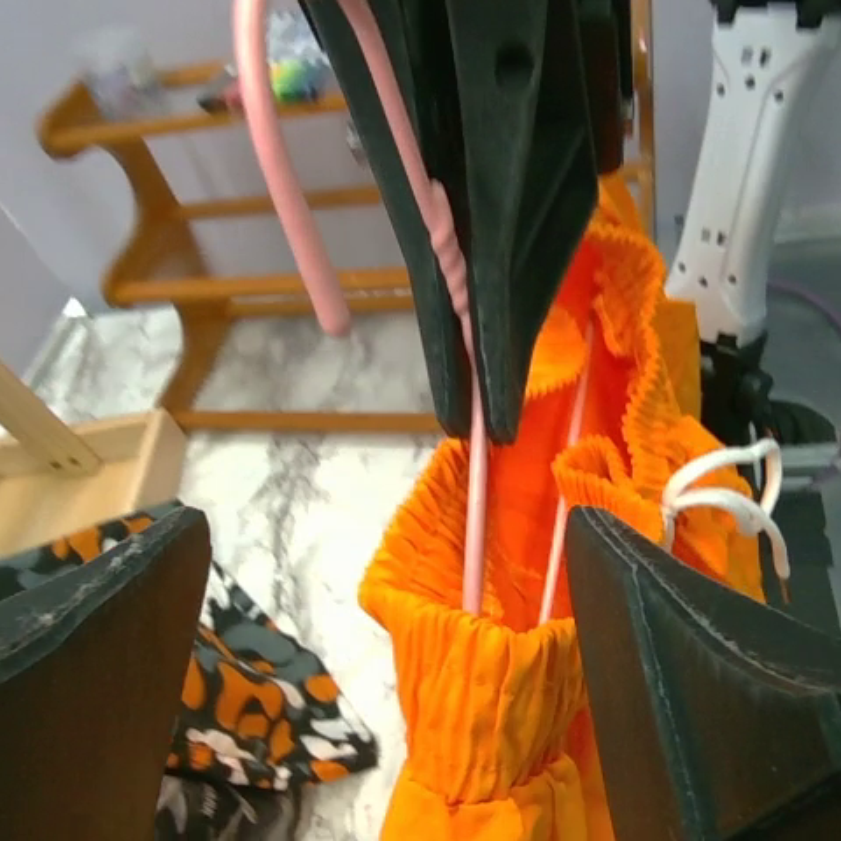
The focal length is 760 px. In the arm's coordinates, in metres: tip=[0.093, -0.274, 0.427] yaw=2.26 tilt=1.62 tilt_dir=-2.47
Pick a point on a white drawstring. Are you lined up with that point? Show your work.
White drawstring: pixel (706, 498)
Where the gripper would land if it went straight down: (428, 601)
Offset right in the picture ≈ 0.078 m
Offset up in the picture ≈ 0.058 m
Picture right, in the arm's axes = (cos(yaw), sin(yaw)) = (cos(2.26), sin(2.26)) = (-0.636, 0.772)
Picture up, in the arm's axes = (-sin(yaw), cos(yaw)) = (-0.772, -0.636)
Move = offset right × picture right + offset up × picture up = 0.078 × (-0.636, 0.772) + 0.058 × (-0.772, -0.636) = (-0.094, 0.023) m
New position = tip + move = (0.093, -0.274) + (-0.094, 0.023) = (-0.001, -0.251) m
Distance to move = √((-0.094)² + 0.023²) = 0.097 m
Lined up (within 0.02 m)? 0.097 ≥ 0.02, so no
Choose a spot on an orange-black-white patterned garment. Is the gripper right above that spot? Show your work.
Orange-black-white patterned garment: pixel (274, 734)
Where the gripper would land if it went straight down: (428, 601)
Offset right in the picture ≈ -0.184 m
Offset up in the picture ≈ 0.108 m (measured in the arm's xy plane; from this camera angle, the point appears below the landing spot)
Picture right, in the arm's axes = (cos(yaw), sin(yaw)) = (cos(2.26), sin(2.26)) = (-0.636, 0.772)
Picture up, in the arm's axes = (-sin(yaw), cos(yaw)) = (-0.772, -0.636)
Move = offset right × picture right + offset up × picture up = -0.184 × (-0.636, 0.772) + 0.108 × (-0.772, -0.636) = (0.034, -0.211) m
New position = tip + move = (0.093, -0.274) + (0.034, -0.211) = (0.127, -0.485) m
Distance to move = √(0.034² + (-0.211)²) = 0.214 m
Lined up (within 0.02 m)? 0.214 ≥ 0.02, so no
